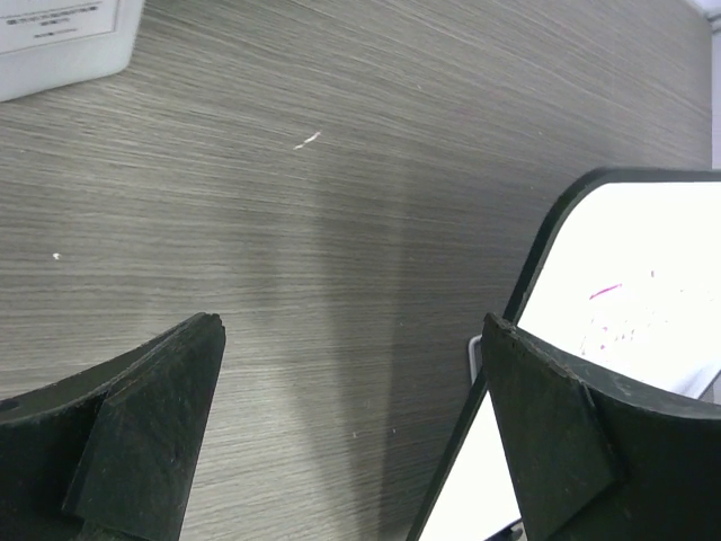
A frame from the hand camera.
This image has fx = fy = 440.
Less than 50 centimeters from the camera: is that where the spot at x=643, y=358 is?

Yep

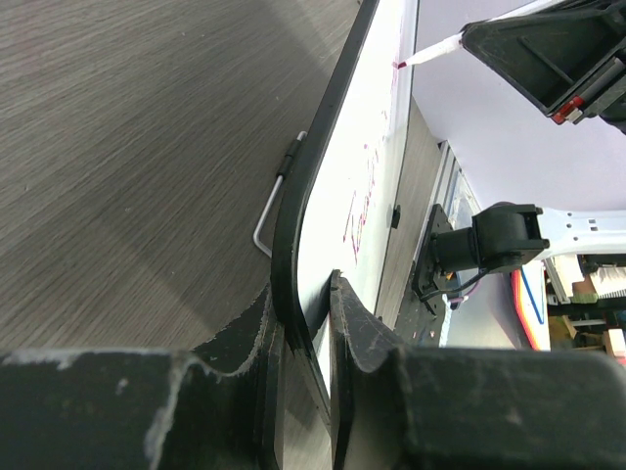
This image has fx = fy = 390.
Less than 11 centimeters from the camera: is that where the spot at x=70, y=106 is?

Nope

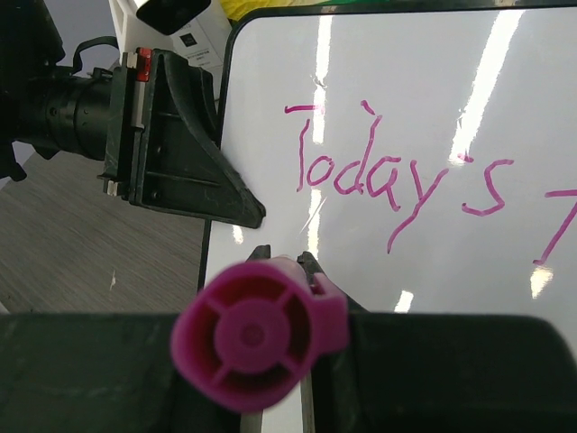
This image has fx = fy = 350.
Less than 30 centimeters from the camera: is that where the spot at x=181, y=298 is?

Nope

